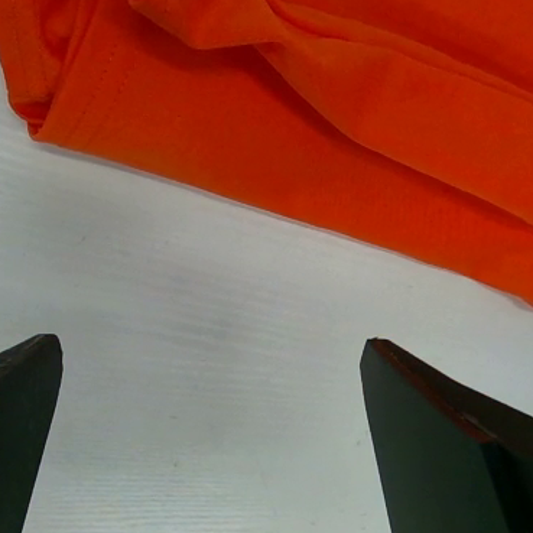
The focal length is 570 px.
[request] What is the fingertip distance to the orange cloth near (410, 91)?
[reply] approximately 130 mm
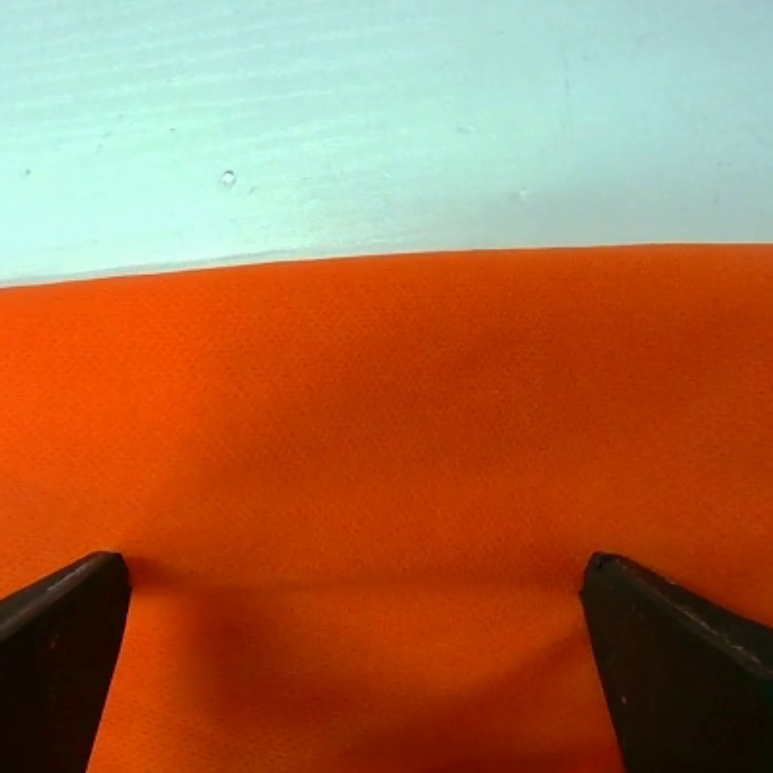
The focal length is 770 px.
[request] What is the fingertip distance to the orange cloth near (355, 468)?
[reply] approximately 20 mm
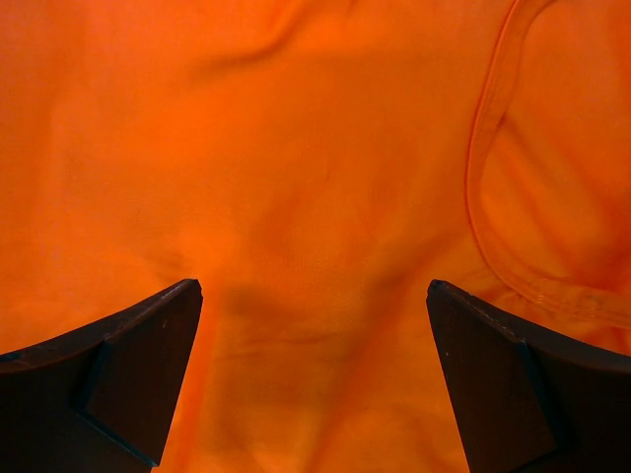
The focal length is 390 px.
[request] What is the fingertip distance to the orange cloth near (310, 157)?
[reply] approximately 59 mm
